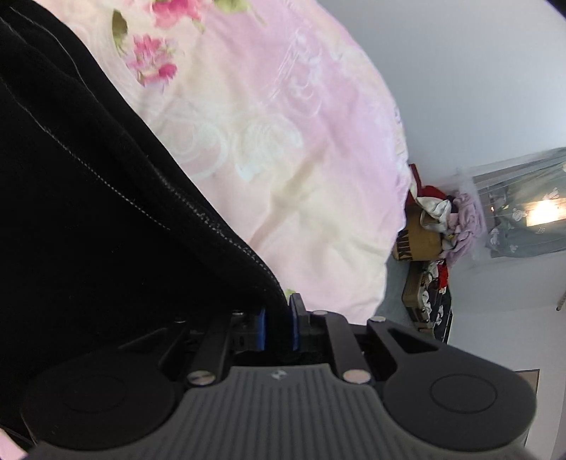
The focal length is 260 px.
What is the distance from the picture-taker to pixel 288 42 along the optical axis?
255 millimetres

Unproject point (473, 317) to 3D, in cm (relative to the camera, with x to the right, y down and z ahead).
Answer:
(193.9, 81.4, 209.1)

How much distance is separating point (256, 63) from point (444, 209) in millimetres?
1559

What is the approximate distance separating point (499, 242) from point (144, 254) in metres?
2.306

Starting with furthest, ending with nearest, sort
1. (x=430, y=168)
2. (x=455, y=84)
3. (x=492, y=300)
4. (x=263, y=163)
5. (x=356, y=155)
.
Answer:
(x=492, y=300)
(x=430, y=168)
(x=455, y=84)
(x=356, y=155)
(x=263, y=163)

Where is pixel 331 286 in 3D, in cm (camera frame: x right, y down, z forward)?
(4.5, 4.6, 24.5)

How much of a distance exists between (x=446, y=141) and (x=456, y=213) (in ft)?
1.468

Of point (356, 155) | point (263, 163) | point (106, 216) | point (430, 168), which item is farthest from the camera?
point (430, 168)

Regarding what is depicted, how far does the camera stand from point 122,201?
0.122 m

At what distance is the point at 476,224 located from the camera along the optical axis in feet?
4.441

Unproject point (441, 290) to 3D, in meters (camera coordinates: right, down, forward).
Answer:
(1.308, 0.441, 1.878)

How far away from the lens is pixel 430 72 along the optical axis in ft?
3.401

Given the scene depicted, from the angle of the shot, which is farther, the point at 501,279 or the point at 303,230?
the point at 501,279

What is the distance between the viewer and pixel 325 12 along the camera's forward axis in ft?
1.196

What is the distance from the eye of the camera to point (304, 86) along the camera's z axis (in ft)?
0.844

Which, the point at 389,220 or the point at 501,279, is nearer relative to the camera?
the point at 389,220

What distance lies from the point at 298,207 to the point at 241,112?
3.75 inches

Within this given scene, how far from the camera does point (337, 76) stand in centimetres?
30.5

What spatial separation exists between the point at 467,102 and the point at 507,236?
112.9 cm

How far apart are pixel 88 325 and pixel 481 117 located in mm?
1725

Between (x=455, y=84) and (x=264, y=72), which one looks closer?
(x=264, y=72)

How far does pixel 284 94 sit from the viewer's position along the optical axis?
0.237 meters

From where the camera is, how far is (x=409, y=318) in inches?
70.08
